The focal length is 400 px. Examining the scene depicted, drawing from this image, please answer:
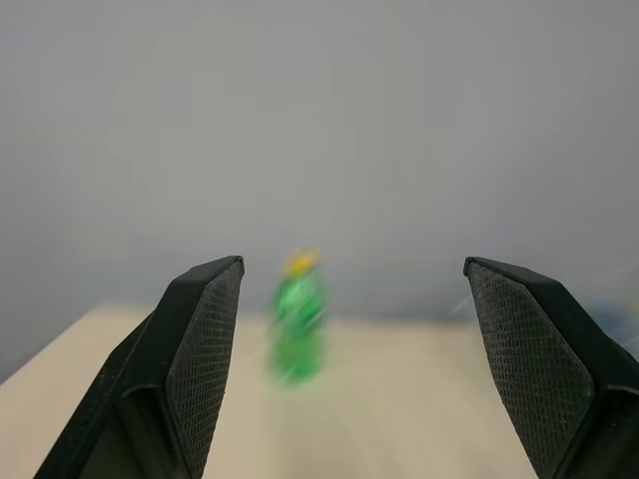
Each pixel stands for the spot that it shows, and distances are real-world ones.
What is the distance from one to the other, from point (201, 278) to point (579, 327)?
0.07 metres

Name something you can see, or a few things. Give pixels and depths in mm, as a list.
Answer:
- green bottle [297,318]: 474 mm

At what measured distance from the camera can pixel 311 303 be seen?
47.9 centimetres

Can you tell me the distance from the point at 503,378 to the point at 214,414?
0.205 ft

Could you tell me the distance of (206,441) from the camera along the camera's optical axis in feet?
0.24

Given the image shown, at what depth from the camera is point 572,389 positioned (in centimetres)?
6.2

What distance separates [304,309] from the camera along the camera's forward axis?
18.69 inches

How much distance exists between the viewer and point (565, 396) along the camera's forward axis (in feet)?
0.21

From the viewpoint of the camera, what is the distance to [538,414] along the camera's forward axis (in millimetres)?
71

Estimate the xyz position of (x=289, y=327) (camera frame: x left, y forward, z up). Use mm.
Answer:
(37, 476, -106)

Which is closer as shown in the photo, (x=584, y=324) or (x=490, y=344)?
(x=584, y=324)

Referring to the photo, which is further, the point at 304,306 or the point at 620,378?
the point at 304,306

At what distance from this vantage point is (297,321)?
47.4 cm

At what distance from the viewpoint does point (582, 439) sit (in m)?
0.06

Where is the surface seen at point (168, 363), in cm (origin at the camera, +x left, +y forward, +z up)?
(2.3, 6.0, -1.9)

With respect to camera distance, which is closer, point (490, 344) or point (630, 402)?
point (630, 402)

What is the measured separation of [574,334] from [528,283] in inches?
0.56
